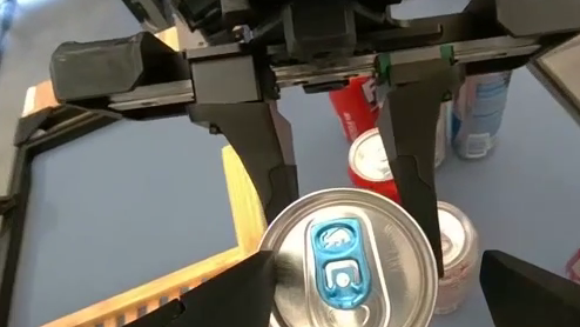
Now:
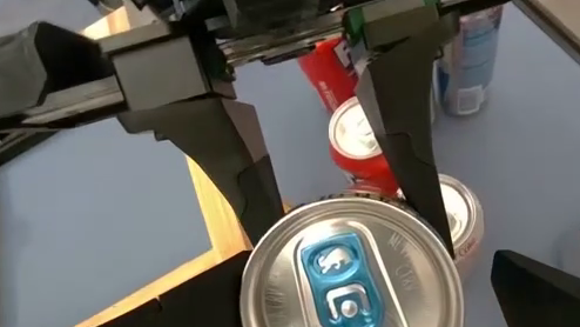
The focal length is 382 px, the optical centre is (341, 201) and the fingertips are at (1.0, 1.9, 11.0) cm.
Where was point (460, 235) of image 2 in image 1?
[455, 258]
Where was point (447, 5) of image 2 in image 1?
[462, 61]
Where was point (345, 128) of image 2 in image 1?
[364, 154]
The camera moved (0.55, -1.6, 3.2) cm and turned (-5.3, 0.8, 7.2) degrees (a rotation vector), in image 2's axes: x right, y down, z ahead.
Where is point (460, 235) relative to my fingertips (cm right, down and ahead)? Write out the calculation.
Same point in image 1: (455, 258)
Lens distortion: small
With the camera's turn undone = (455, 258) rotated by (5.3, -0.8, -7.2) degrees = (452, 208)
Disparity in y = 208 - 235 = -27 px
Pixels from centre = 208 - 201 = 7 px
Depth = (focal length * move down - pixels from centre * move ahead) / disparity = (382 * (-1.6) - 7 * 3.2) / (-27) = (-611.2 - 22.4) / (-27) = -633.6 / (-27) = 23.5 cm
Right of the camera = (x - centre x) * depth / focal length = (460 - 341) * 23.5 / 382 = 7.3 cm
Down from the camera = (y - centre y) * depth / focal length = (235 - 201) * 23.5 / 382 = 2.1 cm
From the fingertips = (right, down, depth) - fingertips = (7.3, 2.1, 23.5) - (1.0, 1.9, 11.0) = (6.3, 0.2, 12.5) cm
Would closing now pinch that exact spot? no
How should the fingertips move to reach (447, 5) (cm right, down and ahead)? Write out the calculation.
Same point in image 1: (462, 61)
Lens distortion: small, but there's too little parallax to triangulate reliably
Depth by eye ≈ 10.8 cm
Right of the camera = (x - centre x) * depth / focal length = (447 - 341) * 10.8 / 382 = 3.0 cm
Down from the camera = (y - centre y) * depth / focal length = (5 - 201) * 10.8 / 382 = -5.5 cm
From the fingertips = (right, down, depth) - fingertips = (3.0, -5.5, 10.8) - (1.0, 1.9, 11.0) = (2.0, -7.4, -0.2) cm
Would closing now pinch that exact spot? no
